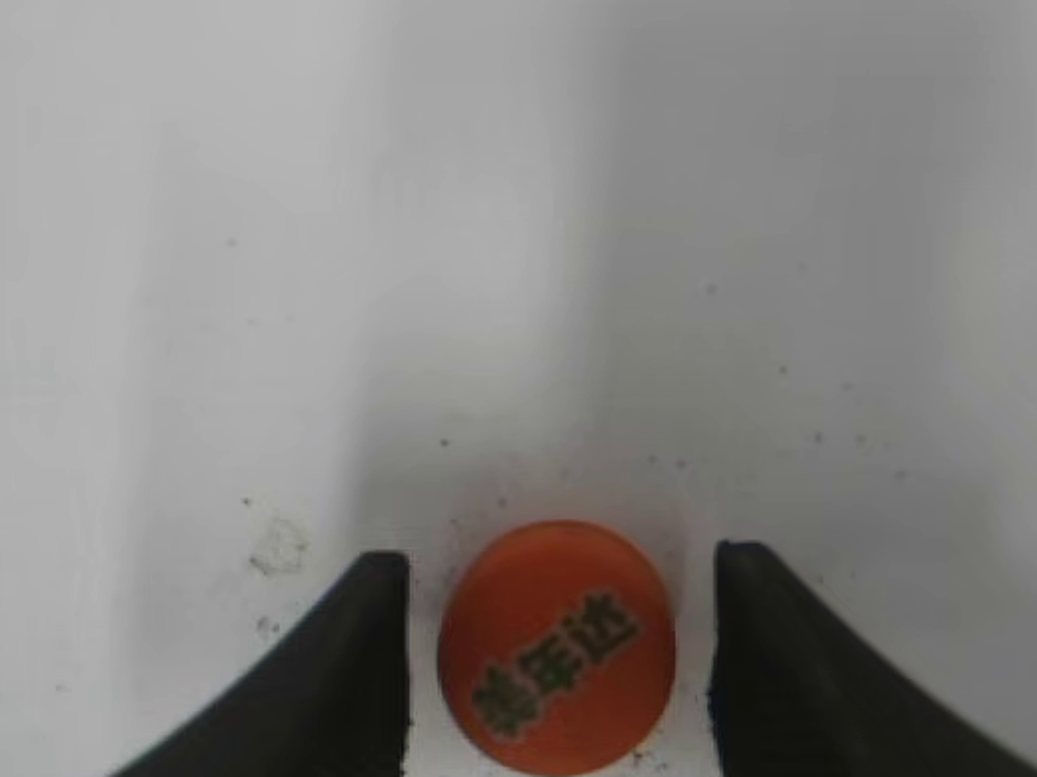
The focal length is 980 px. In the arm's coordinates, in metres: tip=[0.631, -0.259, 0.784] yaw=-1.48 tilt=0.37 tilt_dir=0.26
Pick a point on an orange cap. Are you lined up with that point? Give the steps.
Orange cap: pixel (558, 646)
Where the gripper would land: (562, 624)
Offset right in the picture ≈ 0.000 m
Offset up in the picture ≈ 0.001 m
Picture right, in the arm's axes = (cos(yaw), sin(yaw)) = (cos(-1.48), sin(-1.48)) = (0.091, -0.996)
Picture up, in the arm's axes = (-sin(yaw), cos(yaw)) = (0.996, 0.091)
Move = offset right × picture right + offset up × picture up = 0.000 × (0.091, -0.996) + 0.001 × (0.996, 0.091) = (0.001, 0.000) m
Target = tip + move = (0.631, -0.259) + (0.001, 0.000) = (0.632, -0.259) m
Distance to move = √(0.001² + 0.000²) = 0.001 m
Lined up (within 0.02 m)? 0.001 < 0.02, so yes
